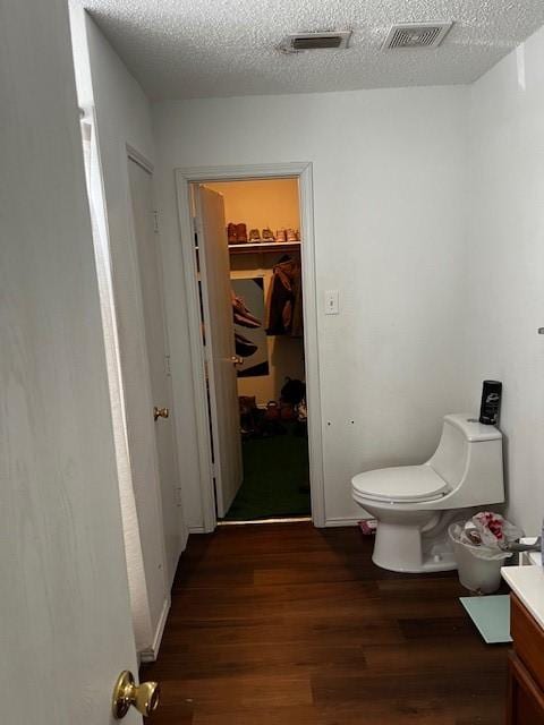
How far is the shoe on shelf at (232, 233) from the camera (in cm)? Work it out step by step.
Opposite edges: (231, 222), (232, 244)
Physical size ~ 20.1 cm
Apparent size = sqrt((232 - 231)**2 + (244 - 222)**2) = 22 px
Focal length ~ 530 px
Distance from the camera = focal length * physical size / apparent size = 530 * 20.1 / 22 = 484.2 cm
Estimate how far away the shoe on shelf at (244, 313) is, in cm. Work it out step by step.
Opposite edges: (232, 293), (260, 327)
Physical size ~ 42.6 cm
Apparent size = sqrt((260 - 232)**2 + (327 - 293)**2) = 44 px
Distance from the camera = focal length * physical size / apparent size = 530 * 42.6 / 44 = 513.1 cm
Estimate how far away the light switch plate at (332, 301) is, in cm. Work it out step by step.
Opposite edges: (332, 290), (331, 315)
Physical size ~ 13.8 cm
Apparent size = sqrt((332 - 331)**2 + (315 - 290)**2) = 25 px
Distance from the camera = focal length * physical size / apparent size = 530 * 13.8 / 25 = 292.6 cm
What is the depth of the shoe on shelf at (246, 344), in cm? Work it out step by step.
Opposite edges: (241, 334), (241, 358)
Physical size ~ 23.7 cm
Apparent size = 358 - 334 = 24 px
Distance from the camera = focal length * physical size / apparent size = 530 * 23.7 / 24 = 523.4 cm
